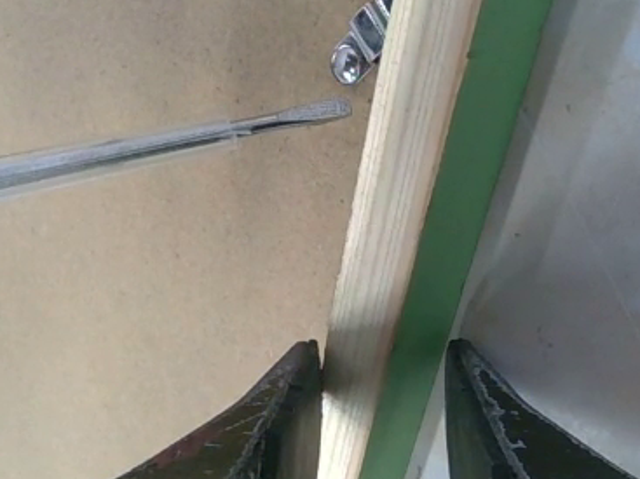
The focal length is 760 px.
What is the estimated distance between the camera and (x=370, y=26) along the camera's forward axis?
131 millimetres

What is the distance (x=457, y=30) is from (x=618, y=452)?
78 millimetres

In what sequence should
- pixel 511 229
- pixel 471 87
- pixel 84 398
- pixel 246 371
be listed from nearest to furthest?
pixel 471 87
pixel 511 229
pixel 246 371
pixel 84 398

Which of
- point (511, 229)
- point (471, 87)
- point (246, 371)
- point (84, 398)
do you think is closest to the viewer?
point (471, 87)

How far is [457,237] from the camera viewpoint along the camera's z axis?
0.129m

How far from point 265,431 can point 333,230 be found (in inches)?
2.53

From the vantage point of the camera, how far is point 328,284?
0.527 feet

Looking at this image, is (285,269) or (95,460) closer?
(285,269)

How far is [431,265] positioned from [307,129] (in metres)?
0.041

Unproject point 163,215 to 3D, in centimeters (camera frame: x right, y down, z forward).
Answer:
(-4.0, -0.6, 19.9)

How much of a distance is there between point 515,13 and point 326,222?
0.205ft

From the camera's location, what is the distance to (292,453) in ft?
0.334

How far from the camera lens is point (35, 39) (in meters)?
0.221

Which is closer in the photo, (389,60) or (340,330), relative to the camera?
(389,60)

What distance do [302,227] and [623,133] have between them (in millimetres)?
73

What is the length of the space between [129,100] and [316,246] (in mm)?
70

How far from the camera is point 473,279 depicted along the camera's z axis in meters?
0.140

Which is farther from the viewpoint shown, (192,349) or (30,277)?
(30,277)

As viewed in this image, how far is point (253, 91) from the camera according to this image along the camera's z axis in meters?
0.161

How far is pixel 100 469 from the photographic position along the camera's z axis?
0.284 metres

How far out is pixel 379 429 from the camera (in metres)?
0.148

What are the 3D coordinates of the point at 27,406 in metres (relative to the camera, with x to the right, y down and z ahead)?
(-0.117, 0.068, 0.317)

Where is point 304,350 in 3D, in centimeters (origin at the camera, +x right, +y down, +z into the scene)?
(-0.2, 2.0, 13.5)
